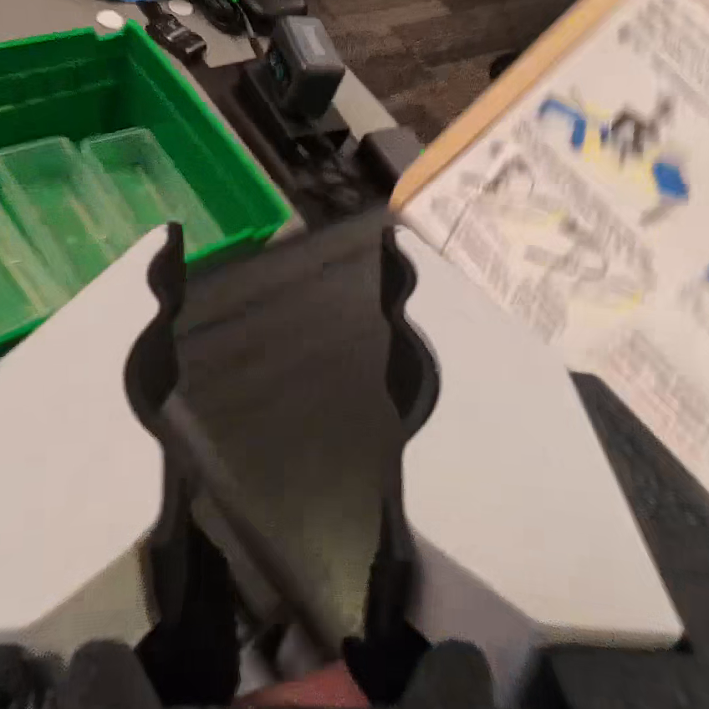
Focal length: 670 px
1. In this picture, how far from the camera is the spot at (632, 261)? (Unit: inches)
approximately 15.5 inches
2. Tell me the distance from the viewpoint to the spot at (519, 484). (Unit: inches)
approximately 3.2 inches
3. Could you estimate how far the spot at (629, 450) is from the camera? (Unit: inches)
approximately 3.4 inches
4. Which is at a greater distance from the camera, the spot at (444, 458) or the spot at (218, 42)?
the spot at (218, 42)
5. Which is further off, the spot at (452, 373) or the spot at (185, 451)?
the spot at (185, 451)
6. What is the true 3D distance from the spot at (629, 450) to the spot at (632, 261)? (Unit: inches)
approximately 13.3 inches
